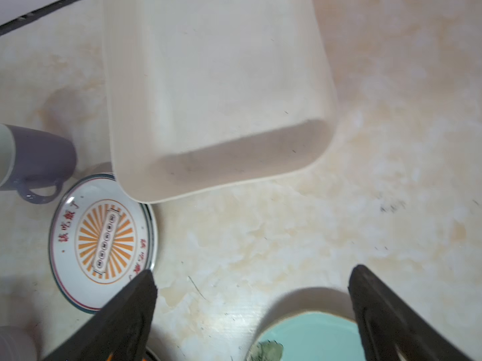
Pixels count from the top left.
In standard image coordinates, is the x value of the lavender mug less than half the image width?
yes
If only the gripper can be moved, which way, left or right, should it go in the camera image to line up with the lavender mug?
left
